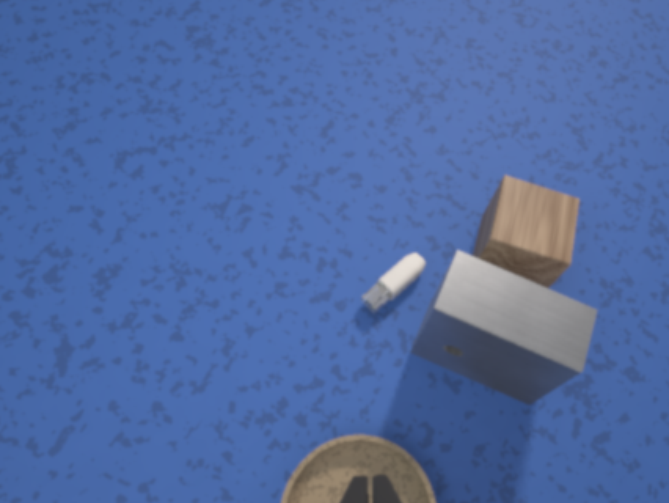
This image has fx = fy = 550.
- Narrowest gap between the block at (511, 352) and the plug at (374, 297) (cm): 1.7 centimetres
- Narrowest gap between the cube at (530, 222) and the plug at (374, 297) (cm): 3.0 centimetres
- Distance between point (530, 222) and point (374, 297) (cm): 10.4 centimetres
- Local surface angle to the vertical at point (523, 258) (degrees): 1°
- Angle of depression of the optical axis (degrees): 61°
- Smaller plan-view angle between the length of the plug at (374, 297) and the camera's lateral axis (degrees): 43°
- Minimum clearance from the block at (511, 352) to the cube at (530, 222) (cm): 2.9 centimetres
